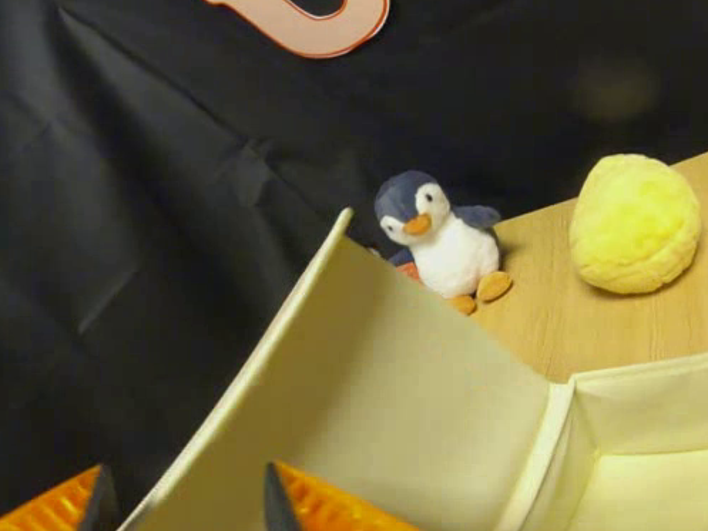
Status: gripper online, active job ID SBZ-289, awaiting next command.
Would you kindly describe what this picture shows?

A plush penguin and a fluffy yellow object sit on a wooden surface behind an open cream-coloured box or bin, with a dark cloth backdrop and orange gripper fingers at the bottom edge.

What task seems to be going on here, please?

Possibly sorting soft toys into a bin

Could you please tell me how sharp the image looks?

Slightly soft, low resolution

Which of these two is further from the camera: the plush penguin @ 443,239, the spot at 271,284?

The spot at 271,284, by depth.

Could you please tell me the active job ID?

The active job ID is SBZ-289.

